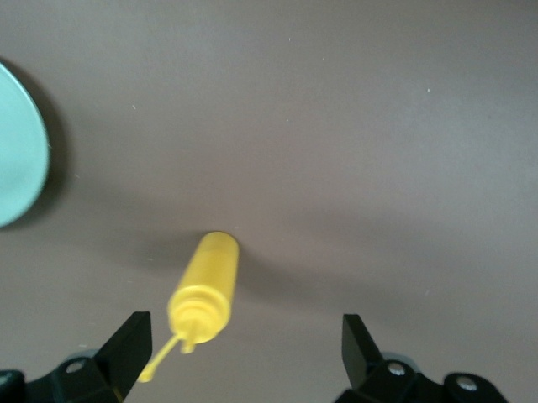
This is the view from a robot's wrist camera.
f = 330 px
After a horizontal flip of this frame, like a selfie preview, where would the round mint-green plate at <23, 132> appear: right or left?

right

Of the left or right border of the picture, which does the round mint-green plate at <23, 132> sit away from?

right

